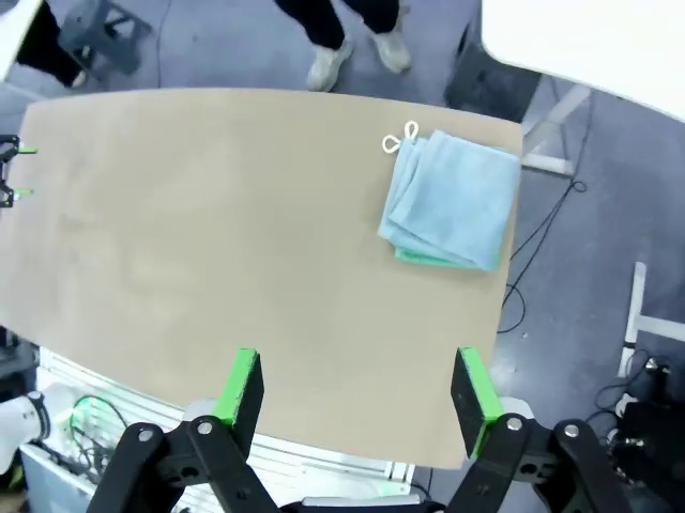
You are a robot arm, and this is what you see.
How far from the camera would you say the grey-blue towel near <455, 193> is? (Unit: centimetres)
55.9cm
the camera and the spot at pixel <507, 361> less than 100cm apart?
No
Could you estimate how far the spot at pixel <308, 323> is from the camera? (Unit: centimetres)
62.1cm
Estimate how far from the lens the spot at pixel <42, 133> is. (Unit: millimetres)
720mm
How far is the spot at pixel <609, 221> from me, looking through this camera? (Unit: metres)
1.372m
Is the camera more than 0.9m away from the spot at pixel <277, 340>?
No
